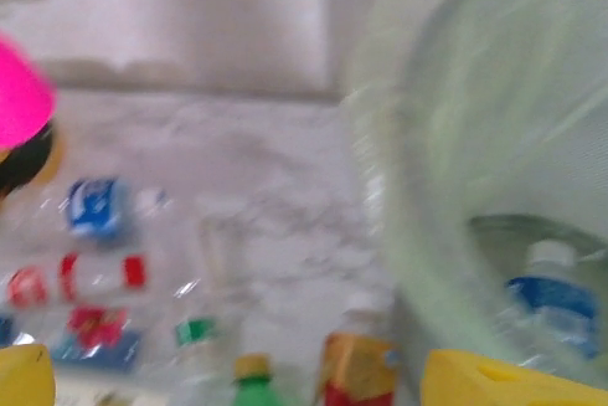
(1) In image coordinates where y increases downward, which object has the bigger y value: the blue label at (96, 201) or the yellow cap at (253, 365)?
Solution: the yellow cap
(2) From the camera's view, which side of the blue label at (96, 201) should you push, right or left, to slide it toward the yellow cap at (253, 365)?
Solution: left
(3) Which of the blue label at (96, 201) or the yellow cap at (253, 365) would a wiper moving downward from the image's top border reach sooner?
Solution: the blue label
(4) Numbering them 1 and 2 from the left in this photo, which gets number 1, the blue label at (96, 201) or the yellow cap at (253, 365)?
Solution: the blue label
